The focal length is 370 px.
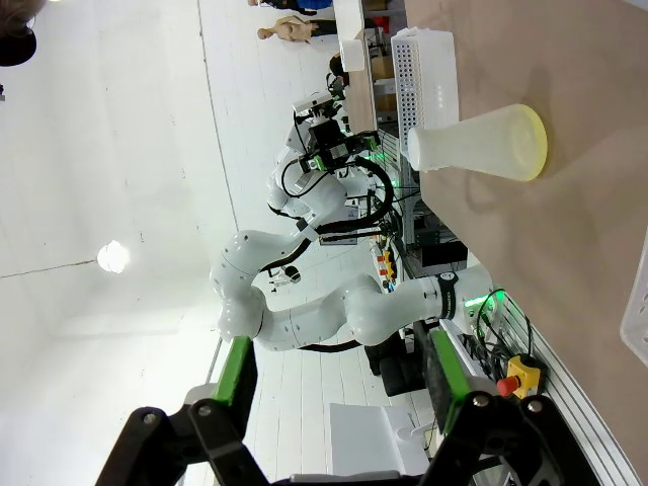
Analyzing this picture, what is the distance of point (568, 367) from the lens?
1.258 ft

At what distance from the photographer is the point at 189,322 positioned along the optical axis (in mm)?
3498

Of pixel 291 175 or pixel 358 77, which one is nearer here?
pixel 291 175

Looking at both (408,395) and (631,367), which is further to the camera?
(408,395)

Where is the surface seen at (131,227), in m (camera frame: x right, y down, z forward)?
(-2.441, -0.254, 4.130)

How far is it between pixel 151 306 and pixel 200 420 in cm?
421.4

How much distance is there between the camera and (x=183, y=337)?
3.277 metres

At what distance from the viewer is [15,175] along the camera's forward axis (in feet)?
9.439

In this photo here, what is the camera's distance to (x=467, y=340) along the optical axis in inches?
39.58

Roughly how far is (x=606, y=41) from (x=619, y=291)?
0.821 feet

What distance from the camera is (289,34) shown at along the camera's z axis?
11.795ft

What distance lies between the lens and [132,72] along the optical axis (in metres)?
3.420

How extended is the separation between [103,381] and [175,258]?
78.93 inches

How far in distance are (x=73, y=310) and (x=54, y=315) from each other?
34.3 cm

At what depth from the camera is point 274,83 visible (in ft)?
12.500

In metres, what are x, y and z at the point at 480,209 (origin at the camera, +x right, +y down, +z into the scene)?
(0.282, -0.071, 0.628)

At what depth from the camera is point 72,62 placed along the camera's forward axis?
125.15 inches

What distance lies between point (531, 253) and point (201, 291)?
13.130 ft

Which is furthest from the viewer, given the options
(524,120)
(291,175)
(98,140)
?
(98,140)

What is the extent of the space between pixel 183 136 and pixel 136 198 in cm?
97.6

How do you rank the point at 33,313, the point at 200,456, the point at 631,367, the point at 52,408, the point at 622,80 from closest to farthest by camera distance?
the point at 200,456 < the point at 622,80 < the point at 631,367 < the point at 52,408 < the point at 33,313

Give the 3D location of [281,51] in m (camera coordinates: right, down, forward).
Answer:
(-0.498, -2.199, 3.678)

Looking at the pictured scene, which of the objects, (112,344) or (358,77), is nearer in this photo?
(358,77)
